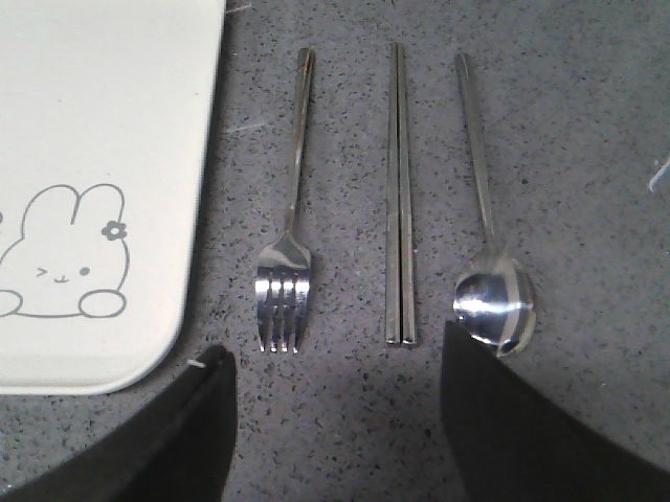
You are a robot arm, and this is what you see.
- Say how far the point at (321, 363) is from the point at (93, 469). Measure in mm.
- 158 mm
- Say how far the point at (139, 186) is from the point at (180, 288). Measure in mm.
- 65 mm
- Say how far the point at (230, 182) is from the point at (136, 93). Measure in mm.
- 84 mm
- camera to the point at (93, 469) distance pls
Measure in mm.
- 69 mm
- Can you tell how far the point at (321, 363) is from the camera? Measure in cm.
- 22.3 cm
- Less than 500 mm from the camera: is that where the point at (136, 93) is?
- Yes
